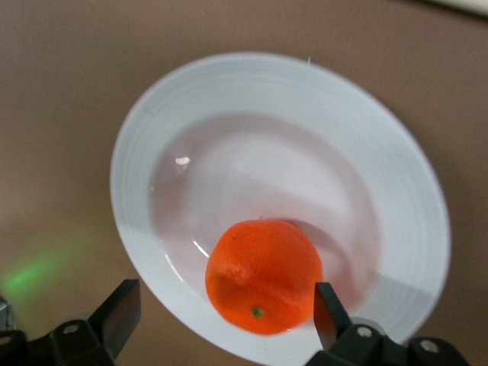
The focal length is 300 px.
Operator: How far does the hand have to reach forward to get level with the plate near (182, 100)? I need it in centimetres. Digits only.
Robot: 2.4
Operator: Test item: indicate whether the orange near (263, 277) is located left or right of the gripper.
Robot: right
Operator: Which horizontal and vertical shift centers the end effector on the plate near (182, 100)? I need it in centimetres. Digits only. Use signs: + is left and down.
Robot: (2.8, -11.3)
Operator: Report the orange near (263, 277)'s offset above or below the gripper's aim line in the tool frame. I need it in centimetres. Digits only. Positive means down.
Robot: -1.6
